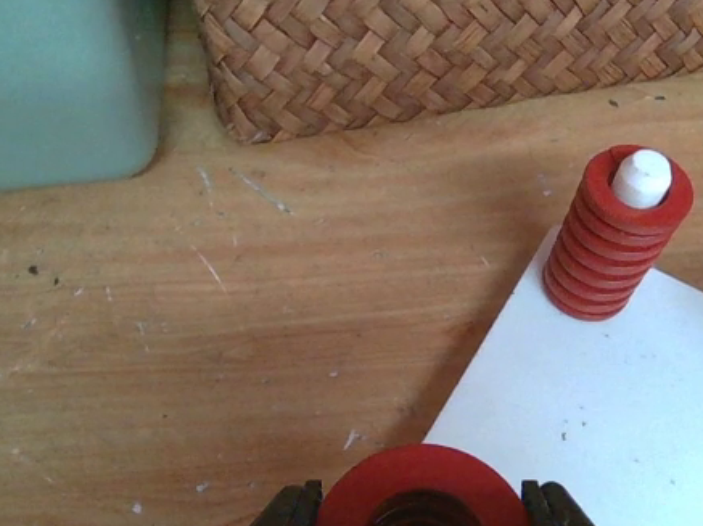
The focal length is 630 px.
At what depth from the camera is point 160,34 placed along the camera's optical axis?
268 millimetres

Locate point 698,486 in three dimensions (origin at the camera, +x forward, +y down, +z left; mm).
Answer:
(167, 64, -100)

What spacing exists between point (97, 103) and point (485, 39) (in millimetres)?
136

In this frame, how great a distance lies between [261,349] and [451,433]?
0.233ft

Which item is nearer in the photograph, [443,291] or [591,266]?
[591,266]

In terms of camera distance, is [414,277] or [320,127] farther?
[320,127]

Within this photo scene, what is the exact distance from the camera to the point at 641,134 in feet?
0.870

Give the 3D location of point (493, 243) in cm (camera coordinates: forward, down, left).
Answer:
(23.5, -0.7, -5.4)

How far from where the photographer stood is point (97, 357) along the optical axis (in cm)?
21.3

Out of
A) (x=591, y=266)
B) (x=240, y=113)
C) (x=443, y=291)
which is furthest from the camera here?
(x=240, y=113)

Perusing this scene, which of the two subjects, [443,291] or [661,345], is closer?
[661,345]

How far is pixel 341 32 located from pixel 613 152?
10.4 centimetres

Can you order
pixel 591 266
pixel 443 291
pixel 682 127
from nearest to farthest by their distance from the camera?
pixel 591 266
pixel 443 291
pixel 682 127

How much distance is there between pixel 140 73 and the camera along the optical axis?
8.87 inches

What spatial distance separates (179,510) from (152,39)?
17.1 cm

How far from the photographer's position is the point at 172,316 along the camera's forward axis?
221mm

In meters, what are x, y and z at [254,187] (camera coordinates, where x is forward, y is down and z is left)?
(0.252, -0.029, 0.037)

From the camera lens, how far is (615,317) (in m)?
0.198

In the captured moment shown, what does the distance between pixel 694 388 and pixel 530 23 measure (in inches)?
5.58

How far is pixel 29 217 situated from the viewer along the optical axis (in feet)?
0.807

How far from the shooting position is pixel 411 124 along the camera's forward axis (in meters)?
0.270

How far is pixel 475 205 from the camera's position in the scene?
0.804 feet

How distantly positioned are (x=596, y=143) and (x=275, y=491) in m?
0.190
